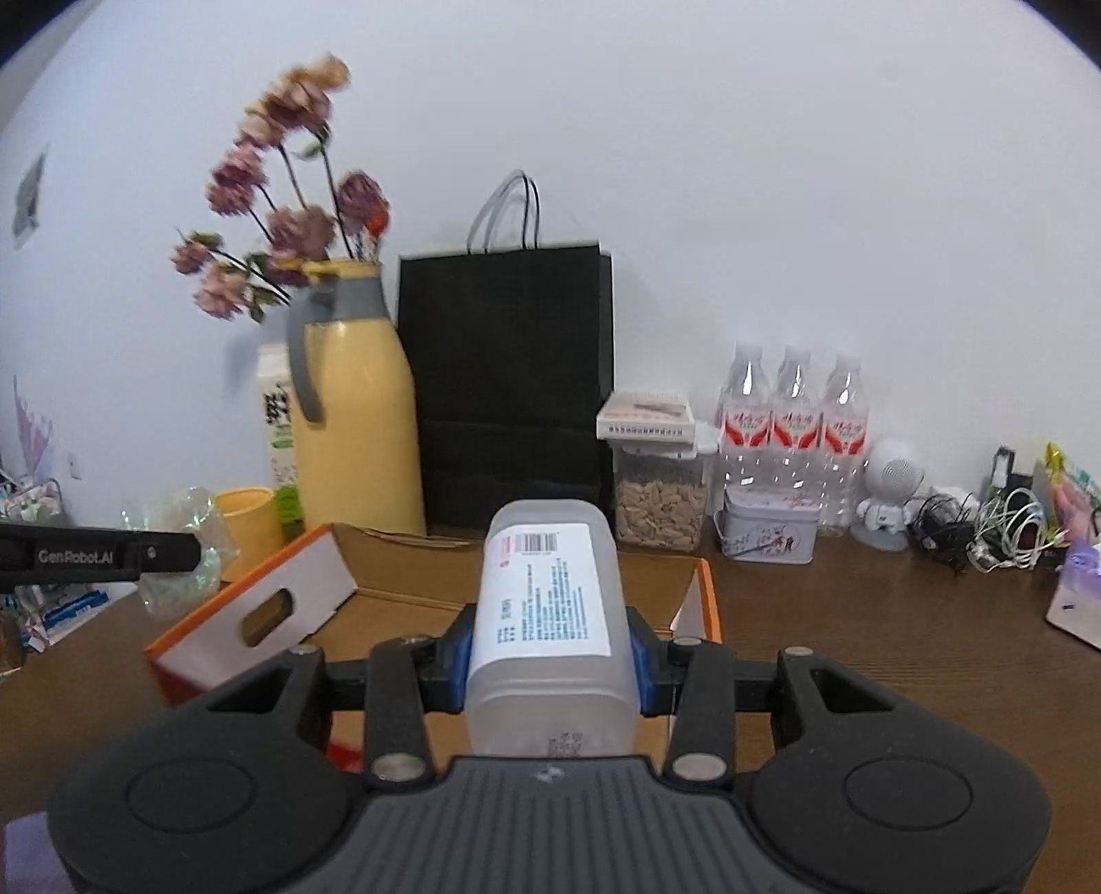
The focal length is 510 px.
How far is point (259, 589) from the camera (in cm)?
34.0
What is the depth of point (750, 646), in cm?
38.0
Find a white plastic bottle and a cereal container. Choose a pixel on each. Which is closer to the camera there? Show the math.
White plastic bottle: at (552, 687), depth ≈ 9.1 cm
Cereal container: at (663, 482), depth ≈ 53.1 cm
Comparison: 9.1 < 53.1
Closer to the camera: white plastic bottle
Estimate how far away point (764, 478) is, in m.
0.572
